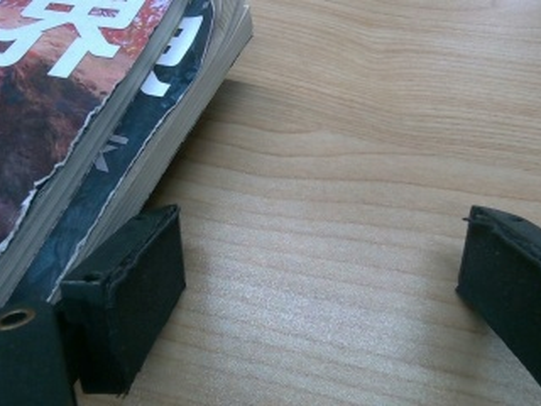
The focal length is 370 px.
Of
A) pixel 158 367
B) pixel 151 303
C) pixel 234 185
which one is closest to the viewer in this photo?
pixel 151 303

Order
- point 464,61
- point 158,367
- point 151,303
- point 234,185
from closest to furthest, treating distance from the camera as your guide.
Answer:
1. point 151,303
2. point 158,367
3. point 234,185
4. point 464,61

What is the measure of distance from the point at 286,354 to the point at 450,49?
0.432ft

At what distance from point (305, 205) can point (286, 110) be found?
0.039 metres

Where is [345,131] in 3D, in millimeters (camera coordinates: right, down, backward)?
(26, -25, -126)

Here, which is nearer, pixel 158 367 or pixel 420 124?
pixel 158 367

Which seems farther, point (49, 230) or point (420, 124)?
point (420, 124)

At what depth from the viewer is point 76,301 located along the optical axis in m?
0.058

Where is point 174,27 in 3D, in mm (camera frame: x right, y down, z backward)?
(-27, -50, -106)

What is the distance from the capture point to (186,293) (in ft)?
0.336

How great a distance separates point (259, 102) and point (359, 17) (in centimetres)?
6.4

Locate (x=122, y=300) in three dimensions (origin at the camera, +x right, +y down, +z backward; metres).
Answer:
(-0.024, 0.016, -0.062)

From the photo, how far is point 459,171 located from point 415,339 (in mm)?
57

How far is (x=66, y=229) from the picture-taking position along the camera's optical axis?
0.265ft

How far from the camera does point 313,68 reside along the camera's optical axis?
0.466 ft

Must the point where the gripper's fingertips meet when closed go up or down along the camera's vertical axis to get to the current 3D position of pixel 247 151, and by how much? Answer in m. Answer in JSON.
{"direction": "up", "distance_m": 0.024}

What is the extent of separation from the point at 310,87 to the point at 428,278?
0.262 ft

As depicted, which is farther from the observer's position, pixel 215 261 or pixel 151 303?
pixel 215 261

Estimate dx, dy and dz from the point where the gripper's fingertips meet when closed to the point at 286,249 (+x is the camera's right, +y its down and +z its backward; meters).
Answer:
(-0.010, 0.007, 0.005)

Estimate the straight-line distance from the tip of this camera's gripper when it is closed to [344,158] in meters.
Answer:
0.025

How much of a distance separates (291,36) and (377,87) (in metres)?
0.044

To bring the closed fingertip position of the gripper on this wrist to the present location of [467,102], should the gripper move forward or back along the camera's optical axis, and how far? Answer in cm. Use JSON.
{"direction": "forward", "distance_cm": 1.9}

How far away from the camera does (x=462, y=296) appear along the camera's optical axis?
0.318ft

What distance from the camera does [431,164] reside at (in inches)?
4.65

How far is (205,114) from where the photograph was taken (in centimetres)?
13.3

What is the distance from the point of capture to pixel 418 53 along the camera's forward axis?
144 mm

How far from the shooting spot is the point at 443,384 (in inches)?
3.44
